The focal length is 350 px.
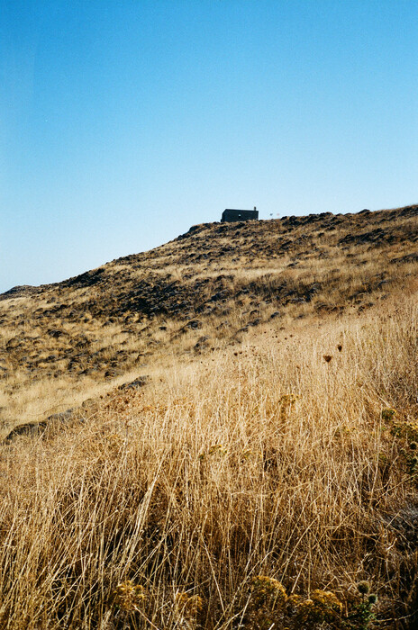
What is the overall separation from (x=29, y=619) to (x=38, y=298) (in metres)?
30.7

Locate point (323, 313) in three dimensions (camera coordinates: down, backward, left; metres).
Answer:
(-0.05, -12.49, -4.09)

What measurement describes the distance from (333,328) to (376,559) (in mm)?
6192

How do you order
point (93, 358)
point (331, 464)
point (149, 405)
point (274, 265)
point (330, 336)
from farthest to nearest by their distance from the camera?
1. point (274, 265)
2. point (93, 358)
3. point (330, 336)
4. point (149, 405)
5. point (331, 464)

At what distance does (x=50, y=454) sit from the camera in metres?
3.11

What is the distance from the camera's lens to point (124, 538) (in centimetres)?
205

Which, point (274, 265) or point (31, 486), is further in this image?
point (274, 265)

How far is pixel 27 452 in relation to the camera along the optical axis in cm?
341

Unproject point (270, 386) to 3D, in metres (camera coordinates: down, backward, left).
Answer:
(0.82, -4.01, -0.71)

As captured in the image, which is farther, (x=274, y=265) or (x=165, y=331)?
(x=274, y=265)

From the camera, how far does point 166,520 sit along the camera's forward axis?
202 centimetres

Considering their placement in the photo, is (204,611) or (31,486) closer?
(204,611)

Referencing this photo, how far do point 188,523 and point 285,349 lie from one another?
4132mm

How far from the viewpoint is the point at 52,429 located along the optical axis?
5340 mm

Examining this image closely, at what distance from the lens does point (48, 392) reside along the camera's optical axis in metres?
12.8

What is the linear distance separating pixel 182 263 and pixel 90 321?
9975mm

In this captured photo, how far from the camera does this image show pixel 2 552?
1810mm

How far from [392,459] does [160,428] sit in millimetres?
1723

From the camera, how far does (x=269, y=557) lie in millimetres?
1829

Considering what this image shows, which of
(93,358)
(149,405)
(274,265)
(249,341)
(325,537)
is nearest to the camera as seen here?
(325,537)

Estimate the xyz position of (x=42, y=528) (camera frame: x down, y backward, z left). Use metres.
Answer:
(1.18, -1.94, 0.92)

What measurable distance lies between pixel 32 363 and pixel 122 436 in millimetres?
15988

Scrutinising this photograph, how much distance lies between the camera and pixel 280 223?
1305 inches
